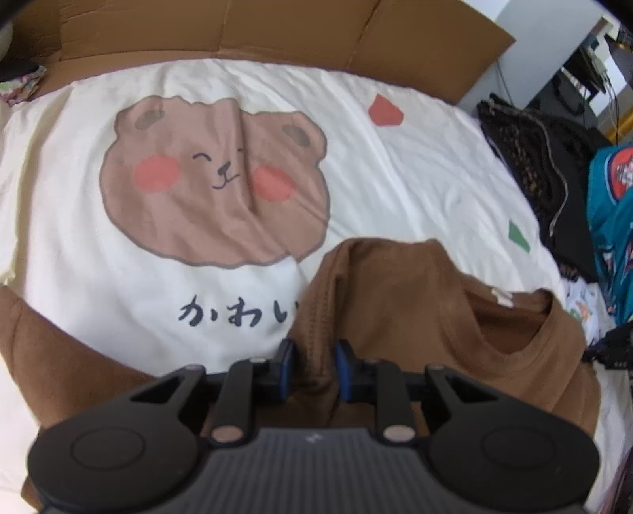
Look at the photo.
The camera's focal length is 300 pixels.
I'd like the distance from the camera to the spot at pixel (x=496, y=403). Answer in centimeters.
Estimated at 6.1 centimeters.
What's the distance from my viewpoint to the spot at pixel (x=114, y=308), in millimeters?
150 millimeters.
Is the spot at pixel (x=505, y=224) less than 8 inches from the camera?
No.
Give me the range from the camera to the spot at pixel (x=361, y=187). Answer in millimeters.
254 millimeters, roughly.
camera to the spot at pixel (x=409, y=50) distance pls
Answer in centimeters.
It's 34.9 centimeters away.
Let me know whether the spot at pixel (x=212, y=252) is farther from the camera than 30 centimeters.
No.
